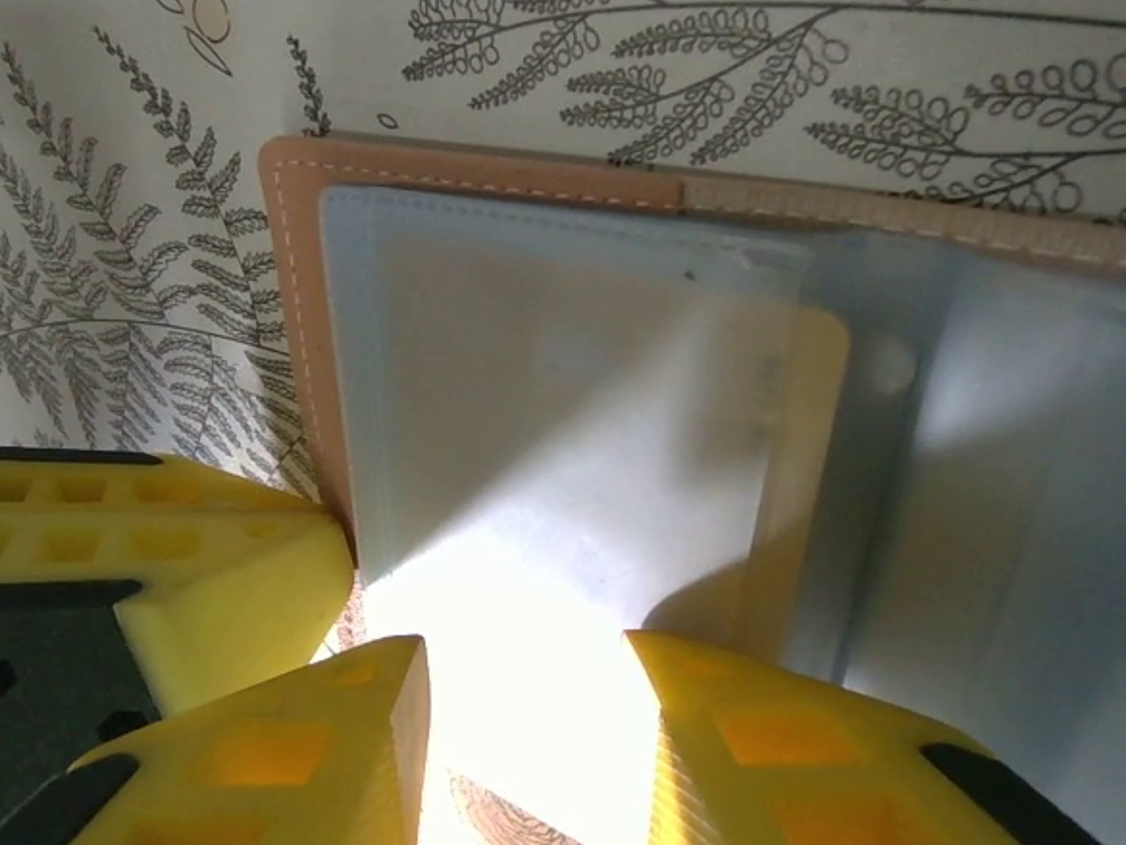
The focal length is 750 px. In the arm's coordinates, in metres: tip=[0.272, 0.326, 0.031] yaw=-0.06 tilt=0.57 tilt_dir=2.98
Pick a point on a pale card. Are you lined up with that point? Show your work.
Pale card: at (570, 443)
Spot straight below the gripper: (563, 623)
Gap right in the image ≈ 0.001 m
Gap up in the image ≈ 0.027 m
Image right, in the arm's axes = (cos(yaw), sin(yaw)) = (cos(-0.06), sin(-0.06)) = (0.998, -0.060)
Image up, in the arm's axes = (-sin(yaw), cos(yaw)) = (0.060, 0.998)
Move = gap right * image right + gap up * image up = 0.001 * (0.998, -0.060) + 0.027 * (0.060, 0.998) = (0.003, 0.027) m
Goal = tip + move = (0.272, 0.326) + (0.003, 0.027) = (0.275, 0.353) m
Distance to move = sqrt(0.003^2 + 0.027^2) = 0.027 m
Lined up (within 0.02 m)? 0.027 >= 0.02, so no
